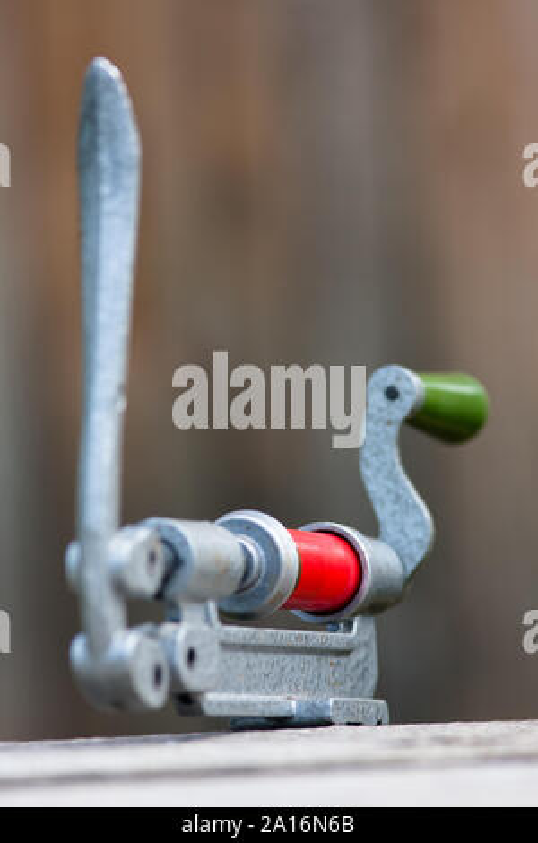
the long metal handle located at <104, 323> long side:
12.6 centimeters.
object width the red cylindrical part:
2.0 centimeters.
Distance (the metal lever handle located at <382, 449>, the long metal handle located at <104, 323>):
15.9 centimeters.
